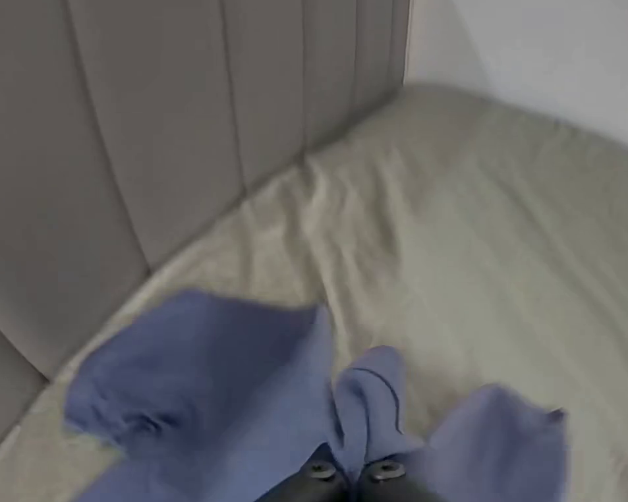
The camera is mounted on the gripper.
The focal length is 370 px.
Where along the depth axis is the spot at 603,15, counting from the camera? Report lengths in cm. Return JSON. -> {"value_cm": 55.2}
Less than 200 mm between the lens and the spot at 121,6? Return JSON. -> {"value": false}
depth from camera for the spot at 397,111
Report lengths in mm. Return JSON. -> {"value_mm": 731}
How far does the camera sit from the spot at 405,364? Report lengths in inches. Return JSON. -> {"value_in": 11.6}
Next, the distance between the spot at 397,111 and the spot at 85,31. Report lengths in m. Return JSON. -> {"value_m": 0.621}
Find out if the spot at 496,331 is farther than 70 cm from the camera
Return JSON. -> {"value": false}
